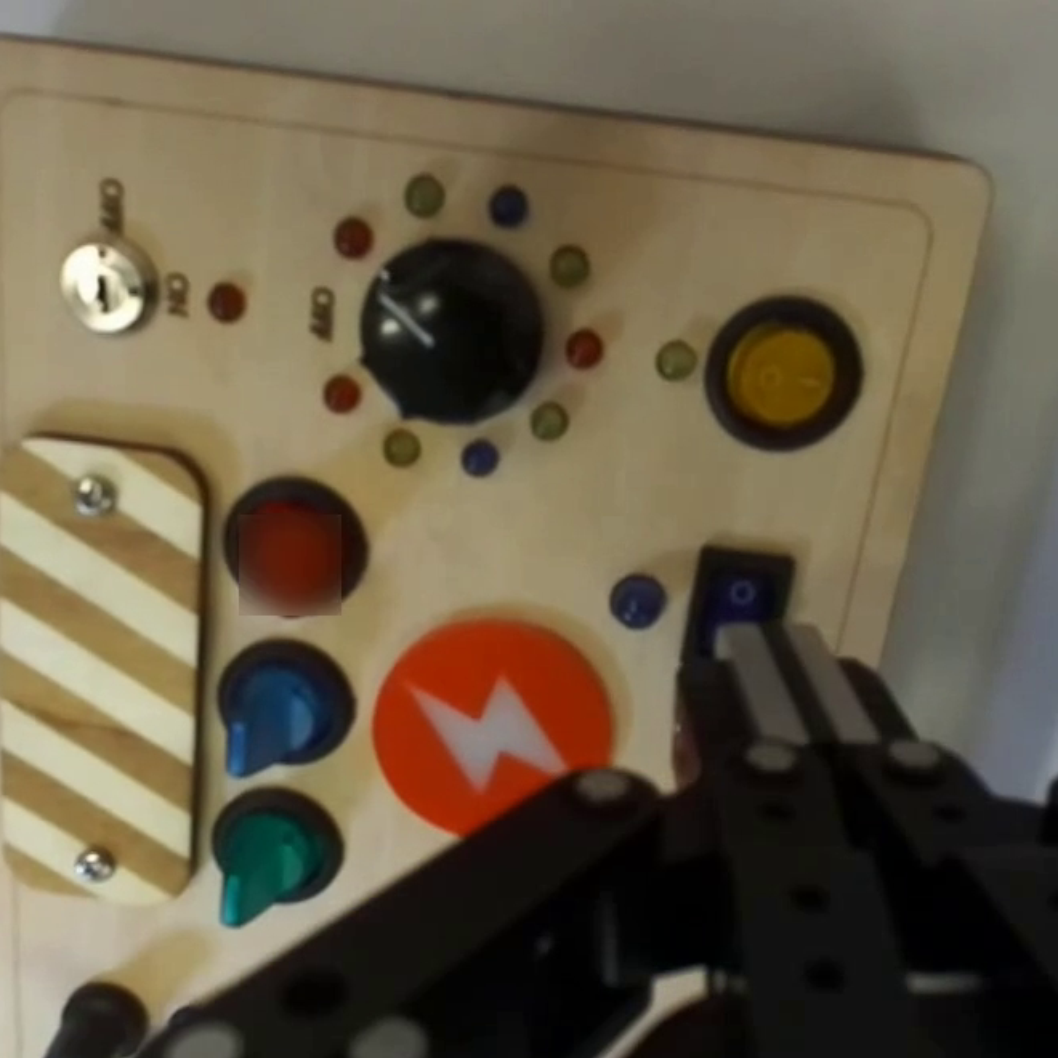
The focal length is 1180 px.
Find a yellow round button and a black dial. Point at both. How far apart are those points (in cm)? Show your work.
Yellow round button: at (779, 366), depth ≈ 17.2 cm
Black dial: at (452, 306), depth ≈ 16.0 cm
Offset in the image plane ≈ 4.7 cm
Depth offset = 17.2 - 16.0 = 1.2 cm
Distance = √(offset in the image plane² + depth offset²) = √(4.7² + 1.2²) = 4.9 cm
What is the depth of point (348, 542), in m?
0.184
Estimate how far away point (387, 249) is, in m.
0.171
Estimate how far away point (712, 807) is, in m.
0.124
